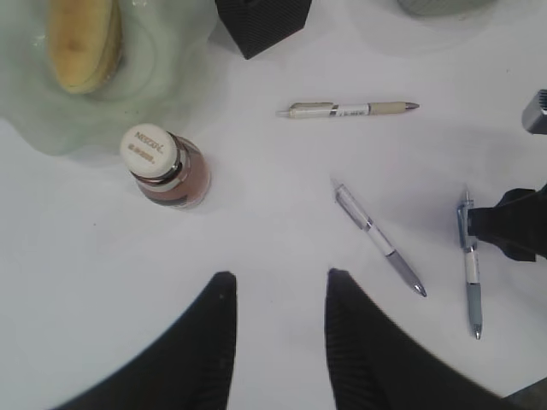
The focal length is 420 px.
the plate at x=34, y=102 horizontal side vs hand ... Left
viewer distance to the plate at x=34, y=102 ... 0.387 m
